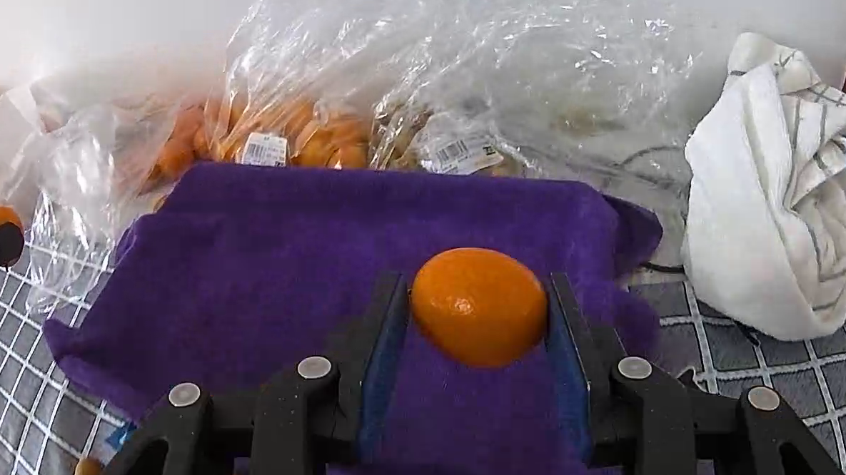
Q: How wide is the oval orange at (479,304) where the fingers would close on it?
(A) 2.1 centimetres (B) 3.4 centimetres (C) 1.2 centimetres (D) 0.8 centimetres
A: B
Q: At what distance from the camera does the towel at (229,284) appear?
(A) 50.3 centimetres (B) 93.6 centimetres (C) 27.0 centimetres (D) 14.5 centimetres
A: C
